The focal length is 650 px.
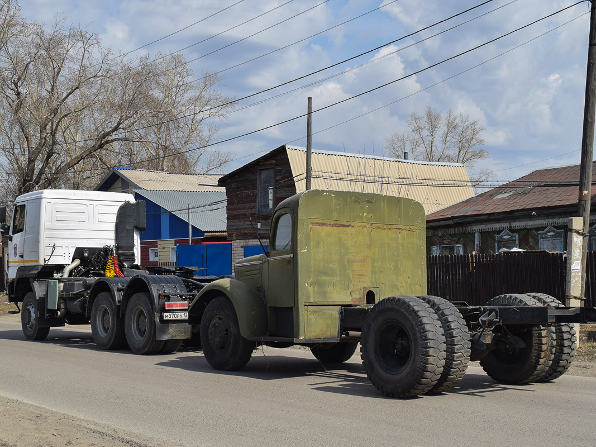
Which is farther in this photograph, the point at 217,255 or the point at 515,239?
the point at 217,255

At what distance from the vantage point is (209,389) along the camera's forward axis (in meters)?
8.51

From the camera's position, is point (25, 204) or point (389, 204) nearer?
point (389, 204)

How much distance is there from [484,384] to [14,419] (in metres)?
5.77

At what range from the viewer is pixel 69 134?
1856 inches

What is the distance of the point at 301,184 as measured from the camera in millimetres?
31503

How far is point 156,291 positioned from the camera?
476 inches

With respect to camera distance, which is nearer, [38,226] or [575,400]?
[575,400]

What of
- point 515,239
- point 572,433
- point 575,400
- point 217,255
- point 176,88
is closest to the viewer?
point 572,433

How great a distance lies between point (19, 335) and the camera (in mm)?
16866

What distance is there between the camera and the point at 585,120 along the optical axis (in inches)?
562

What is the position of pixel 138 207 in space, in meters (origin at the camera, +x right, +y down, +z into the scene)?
(-3.97, -0.40, 16.15)

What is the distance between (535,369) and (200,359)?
5.99 m

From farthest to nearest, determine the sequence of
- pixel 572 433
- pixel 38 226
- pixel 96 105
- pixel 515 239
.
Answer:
pixel 96 105 > pixel 515 239 > pixel 38 226 > pixel 572 433

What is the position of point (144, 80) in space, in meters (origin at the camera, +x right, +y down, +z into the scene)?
(-8.73, -8.17, 36.92)

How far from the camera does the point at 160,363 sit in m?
11.1

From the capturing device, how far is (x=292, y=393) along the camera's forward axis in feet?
26.9

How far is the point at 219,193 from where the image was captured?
1884 inches

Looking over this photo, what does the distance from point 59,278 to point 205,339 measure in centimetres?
604

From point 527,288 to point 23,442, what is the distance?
51.2ft

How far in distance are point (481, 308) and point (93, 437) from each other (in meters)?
4.60

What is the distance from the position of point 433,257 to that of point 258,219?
14.6 m

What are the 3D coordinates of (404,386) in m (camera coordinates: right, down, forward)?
(1.22, 1.87, 7.43)
